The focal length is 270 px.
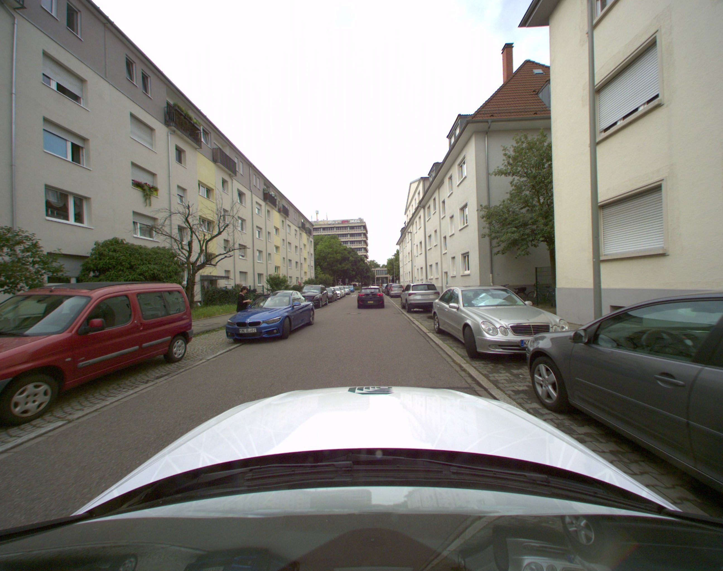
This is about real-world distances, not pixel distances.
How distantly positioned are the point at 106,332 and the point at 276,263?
112 feet

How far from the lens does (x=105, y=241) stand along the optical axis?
44.0 ft

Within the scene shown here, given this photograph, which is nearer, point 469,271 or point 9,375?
point 9,375

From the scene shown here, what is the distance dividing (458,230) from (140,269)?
1816cm

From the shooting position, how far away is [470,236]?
16646 millimetres

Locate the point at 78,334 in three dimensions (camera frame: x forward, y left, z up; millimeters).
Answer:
(3959, 4221, -725)

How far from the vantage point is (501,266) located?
15.5 m

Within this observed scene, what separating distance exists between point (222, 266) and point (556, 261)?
24191 millimetres

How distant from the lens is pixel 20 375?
3.36 meters

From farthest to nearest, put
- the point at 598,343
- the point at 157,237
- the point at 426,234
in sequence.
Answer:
the point at 426,234 → the point at 157,237 → the point at 598,343

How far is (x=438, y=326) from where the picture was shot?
830cm

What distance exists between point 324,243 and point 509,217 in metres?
68.1

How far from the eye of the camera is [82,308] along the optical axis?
16.6 ft

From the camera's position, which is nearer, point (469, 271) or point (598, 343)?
point (598, 343)

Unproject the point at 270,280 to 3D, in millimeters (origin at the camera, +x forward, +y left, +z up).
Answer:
(28424, 10081, 318)

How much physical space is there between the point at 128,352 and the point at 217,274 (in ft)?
66.6

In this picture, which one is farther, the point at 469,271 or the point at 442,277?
the point at 442,277

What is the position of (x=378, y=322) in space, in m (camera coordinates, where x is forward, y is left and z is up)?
(10.86, -0.49, -1.54)

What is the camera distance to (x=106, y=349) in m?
4.34

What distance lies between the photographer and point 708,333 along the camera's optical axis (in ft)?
5.78

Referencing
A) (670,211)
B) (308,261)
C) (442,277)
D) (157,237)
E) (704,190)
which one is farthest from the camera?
(308,261)

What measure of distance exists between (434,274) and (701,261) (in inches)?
852

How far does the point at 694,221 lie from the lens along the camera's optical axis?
513 centimetres
